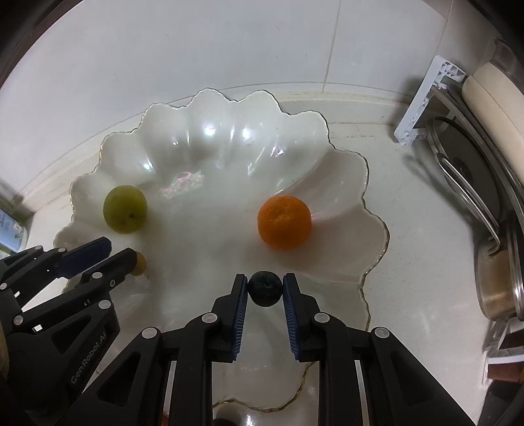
If a bug swapped left and right in a detector, which object would it wrongly call the right one, the green apple or the orange near (x=284, y=222)? the green apple
If you push the green apple toward the centre of the photo, on which side of it are you, right or left? left
With y measured downward from the top of the image, whose center has the higher y number, the green apple or the small dark round fruit near (x=265, y=288)? the small dark round fruit
